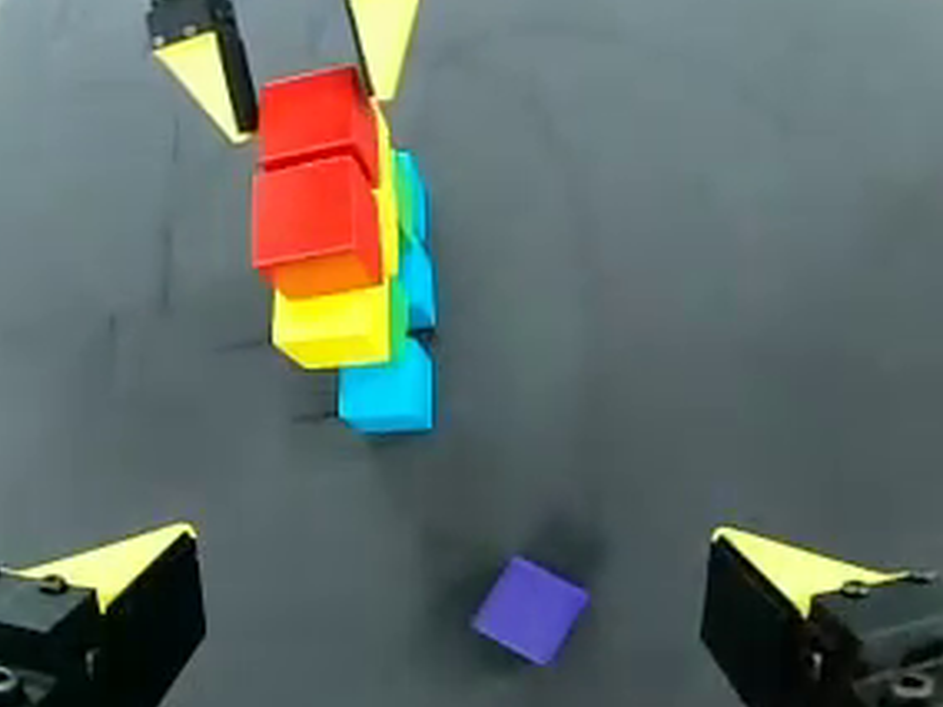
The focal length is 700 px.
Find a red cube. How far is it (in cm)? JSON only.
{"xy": [310, 210], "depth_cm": 18.9}
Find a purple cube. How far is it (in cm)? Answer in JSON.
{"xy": [532, 609], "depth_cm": 21.9}
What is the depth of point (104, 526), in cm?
28.7
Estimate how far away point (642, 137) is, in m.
0.314
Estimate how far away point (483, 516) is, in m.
0.264
